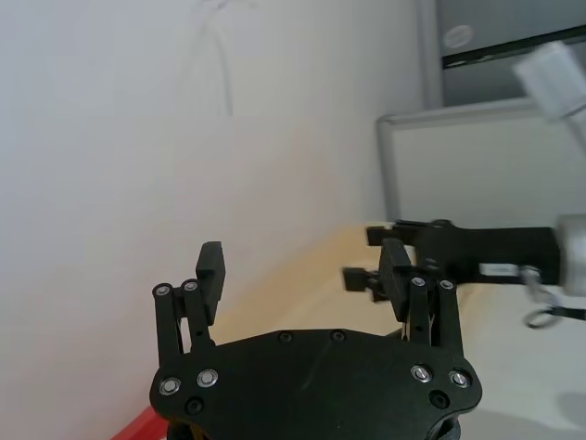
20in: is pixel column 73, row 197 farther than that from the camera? no
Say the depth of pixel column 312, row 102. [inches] 22.5in
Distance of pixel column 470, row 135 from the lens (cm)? 64.0cm
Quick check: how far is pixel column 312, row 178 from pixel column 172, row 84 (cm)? 27.6cm
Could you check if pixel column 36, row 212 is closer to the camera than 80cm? yes
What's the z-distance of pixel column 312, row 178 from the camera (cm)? 60.1cm
